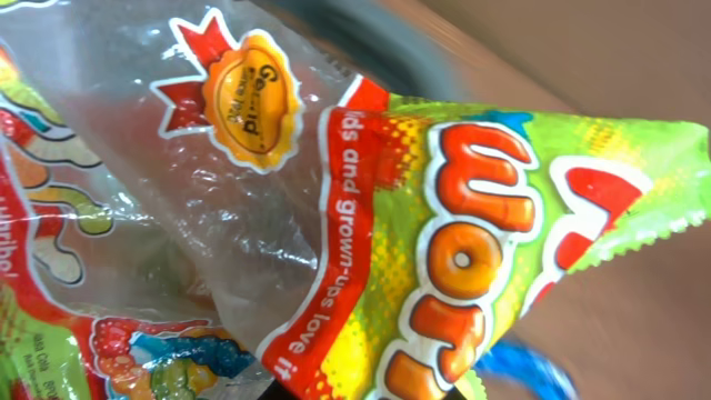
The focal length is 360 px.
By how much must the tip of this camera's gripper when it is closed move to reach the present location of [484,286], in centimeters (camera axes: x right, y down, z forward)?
(2.3, -1.9, -3.3)

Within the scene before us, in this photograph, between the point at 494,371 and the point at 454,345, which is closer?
the point at 454,345

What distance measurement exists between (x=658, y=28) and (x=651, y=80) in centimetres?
8.7

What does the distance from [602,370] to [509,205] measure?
64.9 cm

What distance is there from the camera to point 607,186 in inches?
2.60

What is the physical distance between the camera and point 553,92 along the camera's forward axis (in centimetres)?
59.6

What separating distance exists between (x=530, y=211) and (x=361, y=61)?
501 mm

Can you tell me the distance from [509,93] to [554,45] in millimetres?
90

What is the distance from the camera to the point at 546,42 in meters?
0.526

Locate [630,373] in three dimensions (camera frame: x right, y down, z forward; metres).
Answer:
(0.427, 0.269, 0.556)

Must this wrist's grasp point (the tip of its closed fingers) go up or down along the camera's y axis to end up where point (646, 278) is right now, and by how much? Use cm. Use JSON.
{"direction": "down", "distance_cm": 9.4}

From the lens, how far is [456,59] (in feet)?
1.837

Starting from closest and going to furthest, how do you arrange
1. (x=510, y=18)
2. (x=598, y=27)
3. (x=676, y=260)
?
(x=598, y=27) < (x=510, y=18) < (x=676, y=260)

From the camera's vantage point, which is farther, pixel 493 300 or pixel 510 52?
pixel 510 52

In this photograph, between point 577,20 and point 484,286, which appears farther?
point 577,20

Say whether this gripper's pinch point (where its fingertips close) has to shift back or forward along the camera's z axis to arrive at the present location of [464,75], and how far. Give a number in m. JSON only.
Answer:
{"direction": "forward", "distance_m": 0.465}

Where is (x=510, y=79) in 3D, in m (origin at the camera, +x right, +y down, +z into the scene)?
(0.248, -0.197, 0.579)

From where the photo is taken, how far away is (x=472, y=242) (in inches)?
2.45

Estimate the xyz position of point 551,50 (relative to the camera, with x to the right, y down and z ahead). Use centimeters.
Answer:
(29.1, -22.5, 53.3)

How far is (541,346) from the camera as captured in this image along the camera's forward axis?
52.5 centimetres

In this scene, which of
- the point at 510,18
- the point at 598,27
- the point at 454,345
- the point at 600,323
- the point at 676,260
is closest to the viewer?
the point at 454,345

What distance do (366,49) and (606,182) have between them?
50.9 cm

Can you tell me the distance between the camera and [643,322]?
0.576 m

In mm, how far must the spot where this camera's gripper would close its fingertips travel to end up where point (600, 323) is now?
618

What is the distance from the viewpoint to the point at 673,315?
59.2 cm

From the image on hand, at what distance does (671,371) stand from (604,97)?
0.453 meters

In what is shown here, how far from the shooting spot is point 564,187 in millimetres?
65
